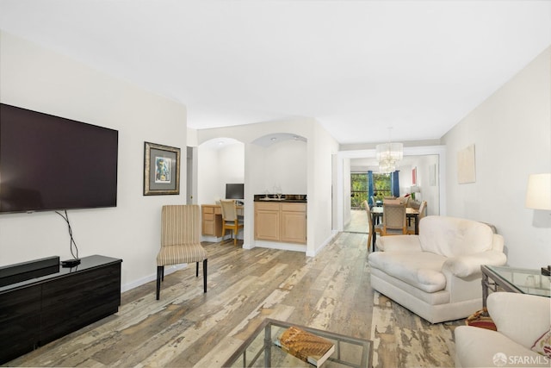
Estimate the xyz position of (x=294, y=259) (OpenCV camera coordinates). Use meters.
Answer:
(0.32, 1.27, 4.34)

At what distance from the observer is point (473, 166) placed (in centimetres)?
393

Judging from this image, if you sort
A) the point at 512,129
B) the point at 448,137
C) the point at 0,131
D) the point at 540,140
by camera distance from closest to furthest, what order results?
1. the point at 0,131
2. the point at 540,140
3. the point at 512,129
4. the point at 448,137

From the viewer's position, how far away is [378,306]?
2639 mm

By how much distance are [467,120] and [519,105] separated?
1.75 meters

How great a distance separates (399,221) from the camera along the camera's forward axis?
15.1 feet

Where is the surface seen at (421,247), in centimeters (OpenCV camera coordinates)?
(177, 77, 315)

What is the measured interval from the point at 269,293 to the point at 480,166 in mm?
3382

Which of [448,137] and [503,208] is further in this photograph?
[448,137]

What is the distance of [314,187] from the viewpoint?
4645mm

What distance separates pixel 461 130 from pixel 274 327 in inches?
190

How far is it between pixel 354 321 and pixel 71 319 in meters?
2.38

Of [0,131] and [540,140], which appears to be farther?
[540,140]

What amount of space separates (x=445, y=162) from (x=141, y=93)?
248 inches

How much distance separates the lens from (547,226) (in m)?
2.27

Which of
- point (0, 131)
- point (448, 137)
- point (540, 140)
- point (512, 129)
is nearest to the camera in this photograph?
point (0, 131)

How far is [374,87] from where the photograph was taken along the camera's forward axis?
3107 mm

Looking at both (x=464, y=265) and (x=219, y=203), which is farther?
(x=219, y=203)

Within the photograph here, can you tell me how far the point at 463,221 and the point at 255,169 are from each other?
3557 mm

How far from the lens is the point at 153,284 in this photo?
317 centimetres

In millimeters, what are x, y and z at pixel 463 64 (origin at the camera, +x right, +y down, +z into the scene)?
(1837, -1169, 2529)

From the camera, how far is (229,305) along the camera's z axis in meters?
2.63

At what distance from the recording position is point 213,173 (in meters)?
6.37
